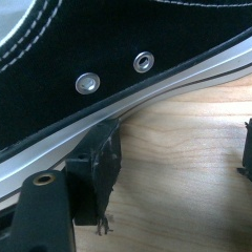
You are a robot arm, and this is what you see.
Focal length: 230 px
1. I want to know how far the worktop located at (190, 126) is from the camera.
~0.116 m.
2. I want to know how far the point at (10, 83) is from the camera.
~0.083 m.
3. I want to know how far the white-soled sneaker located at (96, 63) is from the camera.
~0.087 m.
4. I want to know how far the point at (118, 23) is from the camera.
~0.080 m.
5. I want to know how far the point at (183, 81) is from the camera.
~0.110 m.
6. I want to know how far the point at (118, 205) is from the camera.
~0.108 m.
